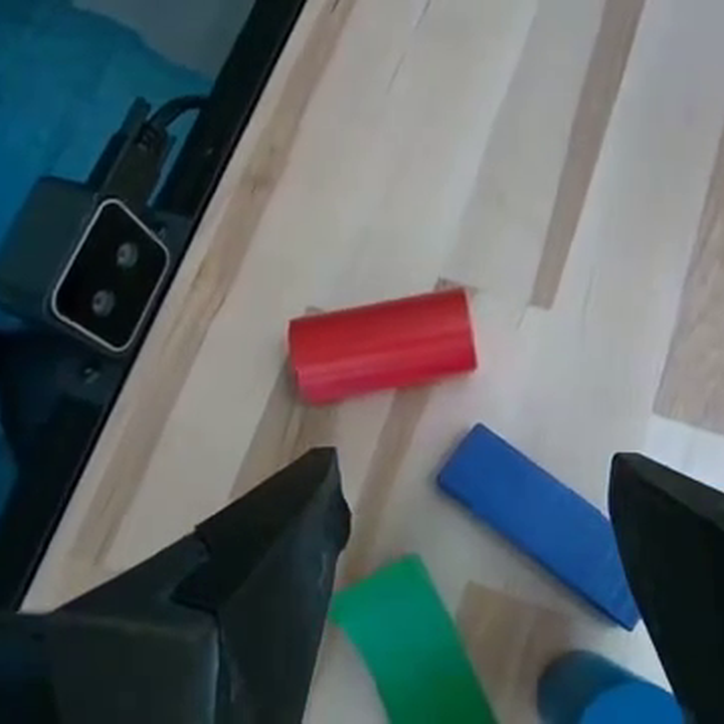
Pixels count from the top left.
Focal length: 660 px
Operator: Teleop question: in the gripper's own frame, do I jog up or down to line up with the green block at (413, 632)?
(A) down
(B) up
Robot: (A) down
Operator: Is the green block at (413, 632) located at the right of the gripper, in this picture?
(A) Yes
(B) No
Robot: (B) No
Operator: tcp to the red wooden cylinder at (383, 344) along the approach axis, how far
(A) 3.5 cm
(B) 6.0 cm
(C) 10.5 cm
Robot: (C) 10.5 cm
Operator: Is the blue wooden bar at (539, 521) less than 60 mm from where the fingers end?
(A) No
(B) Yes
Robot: (A) No
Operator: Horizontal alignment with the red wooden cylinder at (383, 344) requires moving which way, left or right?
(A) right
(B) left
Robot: (B) left
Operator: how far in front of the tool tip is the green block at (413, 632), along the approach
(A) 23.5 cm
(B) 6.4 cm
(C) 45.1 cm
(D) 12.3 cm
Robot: (B) 6.4 cm
